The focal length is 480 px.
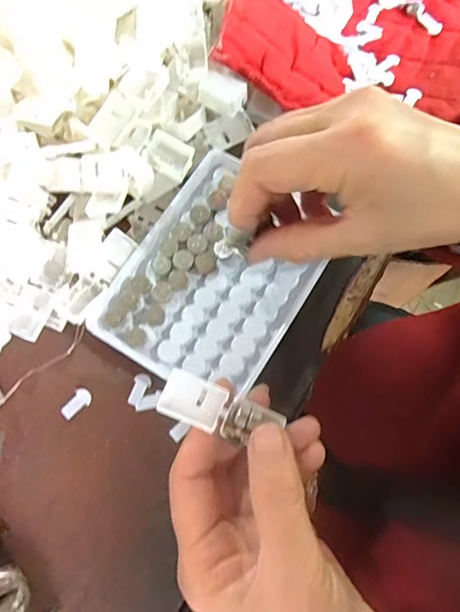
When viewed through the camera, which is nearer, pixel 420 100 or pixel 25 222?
pixel 25 222

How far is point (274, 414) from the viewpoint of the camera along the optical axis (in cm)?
21.3

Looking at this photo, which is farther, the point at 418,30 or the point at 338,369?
the point at 338,369

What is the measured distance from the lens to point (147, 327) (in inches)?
10.15

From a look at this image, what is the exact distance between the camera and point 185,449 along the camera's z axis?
21.4 cm

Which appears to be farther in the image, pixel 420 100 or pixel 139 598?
pixel 420 100

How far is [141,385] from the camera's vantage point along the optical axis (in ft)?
0.868

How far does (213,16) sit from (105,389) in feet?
0.851

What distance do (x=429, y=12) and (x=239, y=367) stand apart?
27.4cm

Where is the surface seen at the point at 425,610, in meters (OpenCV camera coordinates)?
(0.115, 0.180, 0.282)

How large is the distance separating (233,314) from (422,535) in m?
0.194

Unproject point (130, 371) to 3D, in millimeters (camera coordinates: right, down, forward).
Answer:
(-55, 37, 266)

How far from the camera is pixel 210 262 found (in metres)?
0.265

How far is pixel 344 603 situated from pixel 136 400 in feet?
0.456

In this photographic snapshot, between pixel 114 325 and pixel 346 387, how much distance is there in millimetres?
216

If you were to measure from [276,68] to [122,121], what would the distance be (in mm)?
95

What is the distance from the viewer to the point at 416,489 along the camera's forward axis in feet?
1.088

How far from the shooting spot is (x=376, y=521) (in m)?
0.327

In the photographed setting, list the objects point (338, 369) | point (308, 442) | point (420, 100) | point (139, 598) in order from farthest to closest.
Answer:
point (338, 369)
point (420, 100)
point (139, 598)
point (308, 442)

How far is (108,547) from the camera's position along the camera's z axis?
24.3 cm

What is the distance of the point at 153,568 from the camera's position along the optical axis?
24.2 centimetres

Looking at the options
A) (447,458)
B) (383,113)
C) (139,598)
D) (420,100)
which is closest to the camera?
(383,113)

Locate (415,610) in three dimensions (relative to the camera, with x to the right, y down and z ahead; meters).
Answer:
(0.110, 0.181, 0.283)
